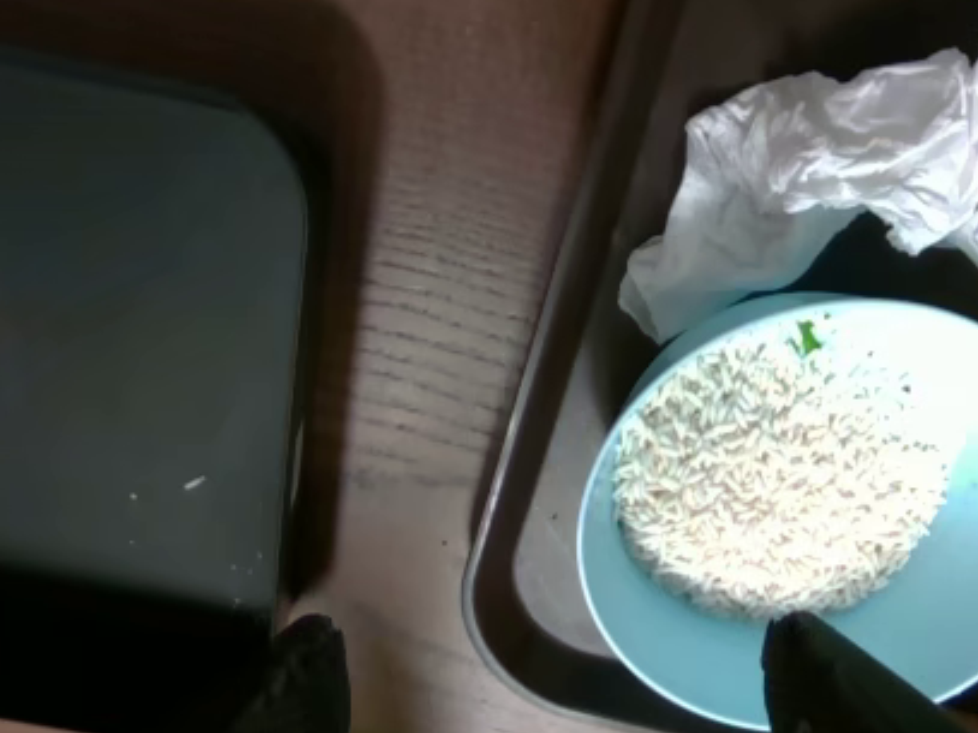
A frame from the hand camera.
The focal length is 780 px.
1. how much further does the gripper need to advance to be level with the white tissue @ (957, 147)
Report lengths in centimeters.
9.4
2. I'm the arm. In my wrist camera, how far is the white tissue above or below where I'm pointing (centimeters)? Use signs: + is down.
-4.5
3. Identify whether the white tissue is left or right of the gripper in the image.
right
